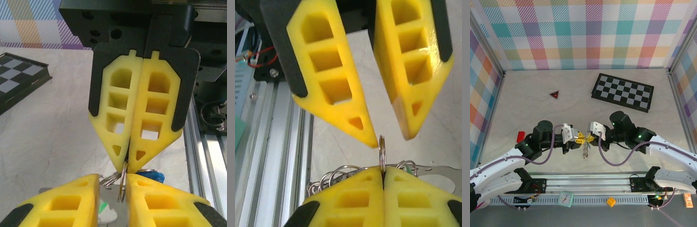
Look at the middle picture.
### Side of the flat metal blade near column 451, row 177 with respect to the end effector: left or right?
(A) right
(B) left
(A) right

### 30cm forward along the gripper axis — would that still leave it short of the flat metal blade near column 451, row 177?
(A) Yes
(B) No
(B) No

